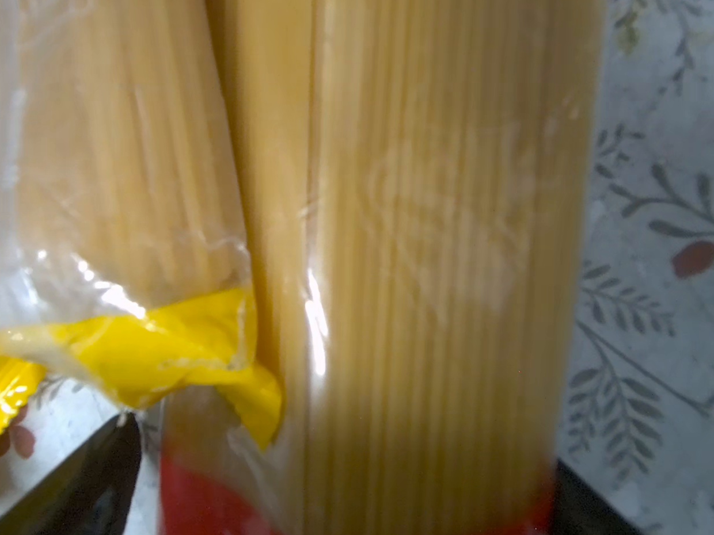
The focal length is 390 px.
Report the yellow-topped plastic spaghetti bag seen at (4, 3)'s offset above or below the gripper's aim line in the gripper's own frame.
up 8.8 centimeters
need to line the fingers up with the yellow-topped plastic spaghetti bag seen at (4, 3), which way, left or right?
left
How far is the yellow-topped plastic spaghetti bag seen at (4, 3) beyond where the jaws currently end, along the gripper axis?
approximately 1.2 centimeters
